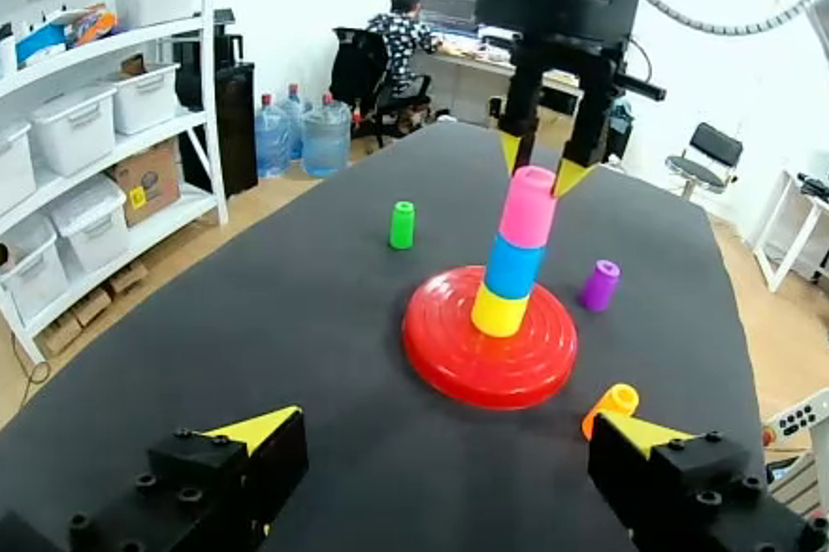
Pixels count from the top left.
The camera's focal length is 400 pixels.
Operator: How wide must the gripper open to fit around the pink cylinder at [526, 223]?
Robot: 3.8 cm.
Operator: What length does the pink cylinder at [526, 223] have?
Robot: 6.3 cm.
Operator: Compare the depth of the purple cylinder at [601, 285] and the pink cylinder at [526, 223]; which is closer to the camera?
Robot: The pink cylinder.
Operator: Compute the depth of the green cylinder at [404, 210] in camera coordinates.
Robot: 46.5 cm.
